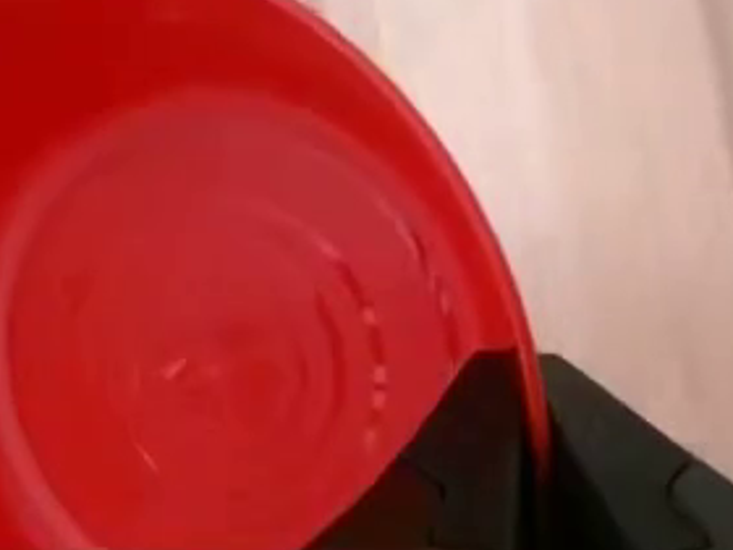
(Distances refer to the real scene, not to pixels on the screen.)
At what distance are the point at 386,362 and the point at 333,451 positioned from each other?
0.058 ft

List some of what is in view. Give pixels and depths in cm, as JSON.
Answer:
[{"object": "red bowl", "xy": [74, 299], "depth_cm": 14.6}]

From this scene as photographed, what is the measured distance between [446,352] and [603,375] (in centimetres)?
9.1

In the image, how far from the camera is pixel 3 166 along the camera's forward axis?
140 mm

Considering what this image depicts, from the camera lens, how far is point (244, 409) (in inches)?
5.54

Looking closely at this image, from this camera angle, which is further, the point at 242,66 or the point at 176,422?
the point at 176,422

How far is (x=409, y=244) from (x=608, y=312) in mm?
97

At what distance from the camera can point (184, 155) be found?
0.444 feet

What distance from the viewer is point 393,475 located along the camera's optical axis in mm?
73

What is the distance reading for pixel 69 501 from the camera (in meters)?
0.15

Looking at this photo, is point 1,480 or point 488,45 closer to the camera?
point 1,480

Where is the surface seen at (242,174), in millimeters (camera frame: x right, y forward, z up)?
(-19, 133, 16)

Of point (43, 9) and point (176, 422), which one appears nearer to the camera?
point (43, 9)

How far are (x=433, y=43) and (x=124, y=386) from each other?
14.6 cm

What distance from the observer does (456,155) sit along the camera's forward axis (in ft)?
0.78

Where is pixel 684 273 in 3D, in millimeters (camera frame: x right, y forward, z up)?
(75, 194, 0)

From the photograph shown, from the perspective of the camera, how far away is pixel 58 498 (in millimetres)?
151

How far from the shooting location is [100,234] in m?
0.14
